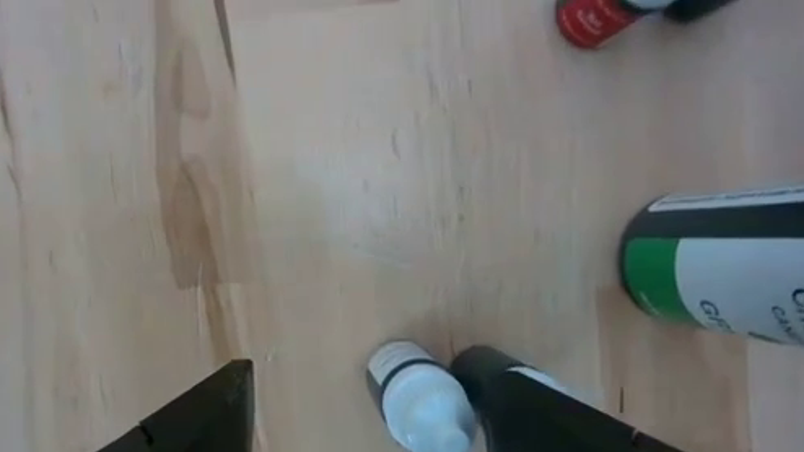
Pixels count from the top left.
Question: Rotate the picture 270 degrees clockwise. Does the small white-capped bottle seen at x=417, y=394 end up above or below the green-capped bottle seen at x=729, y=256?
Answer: below

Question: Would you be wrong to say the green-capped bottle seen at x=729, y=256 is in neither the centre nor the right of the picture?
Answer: yes

